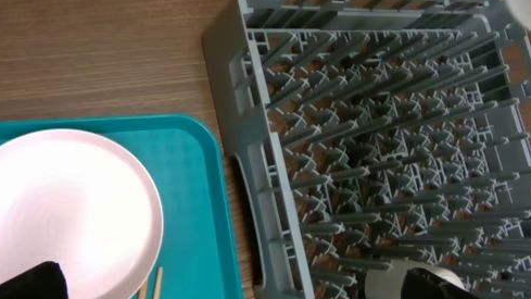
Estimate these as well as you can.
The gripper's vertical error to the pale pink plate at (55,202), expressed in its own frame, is 0.120 meters down.
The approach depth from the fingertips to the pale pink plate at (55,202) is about 0.217 meters.
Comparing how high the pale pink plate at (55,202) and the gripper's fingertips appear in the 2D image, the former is higher.
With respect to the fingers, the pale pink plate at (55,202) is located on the left.
